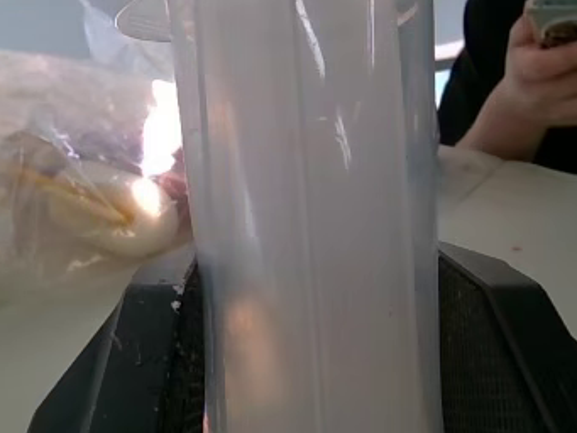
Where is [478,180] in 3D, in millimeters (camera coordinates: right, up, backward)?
(169, 32, -612)

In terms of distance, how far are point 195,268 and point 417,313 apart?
0.101 ft

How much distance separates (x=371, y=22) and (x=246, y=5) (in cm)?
1.6

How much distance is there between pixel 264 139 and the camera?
86mm

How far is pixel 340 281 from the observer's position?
0.280 feet

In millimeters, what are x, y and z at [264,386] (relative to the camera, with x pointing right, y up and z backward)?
(-3, -22, -88)

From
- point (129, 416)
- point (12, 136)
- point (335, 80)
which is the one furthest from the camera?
point (12, 136)

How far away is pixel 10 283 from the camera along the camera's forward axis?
370mm

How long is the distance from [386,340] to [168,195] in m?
0.35

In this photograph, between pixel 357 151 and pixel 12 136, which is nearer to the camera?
pixel 357 151

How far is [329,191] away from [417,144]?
1.4 centimetres

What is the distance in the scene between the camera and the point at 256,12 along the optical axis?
0.277ft

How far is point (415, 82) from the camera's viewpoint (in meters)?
0.09

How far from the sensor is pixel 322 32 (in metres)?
0.08

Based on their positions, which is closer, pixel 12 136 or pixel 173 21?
pixel 173 21

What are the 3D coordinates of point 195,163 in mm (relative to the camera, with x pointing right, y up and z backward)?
(-13, 7, -94)

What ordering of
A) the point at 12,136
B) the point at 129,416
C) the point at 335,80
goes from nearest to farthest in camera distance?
the point at 129,416 → the point at 335,80 → the point at 12,136

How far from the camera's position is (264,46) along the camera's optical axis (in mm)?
85

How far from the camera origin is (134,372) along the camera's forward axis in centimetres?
6.8

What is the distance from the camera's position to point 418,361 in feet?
0.29

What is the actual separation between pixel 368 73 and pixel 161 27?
4.0 centimetres

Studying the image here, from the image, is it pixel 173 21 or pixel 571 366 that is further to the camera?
pixel 173 21

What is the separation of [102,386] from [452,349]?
47 millimetres
